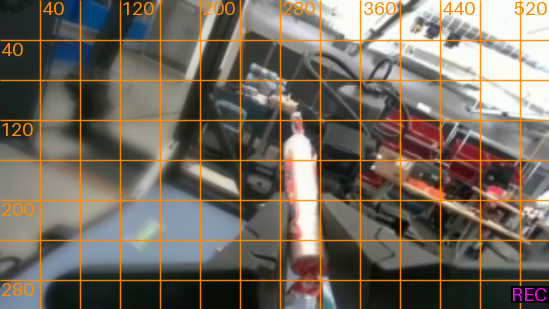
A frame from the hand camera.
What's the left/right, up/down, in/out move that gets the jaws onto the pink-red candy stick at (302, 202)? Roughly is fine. 0cm left, 1cm up, 1cm back.
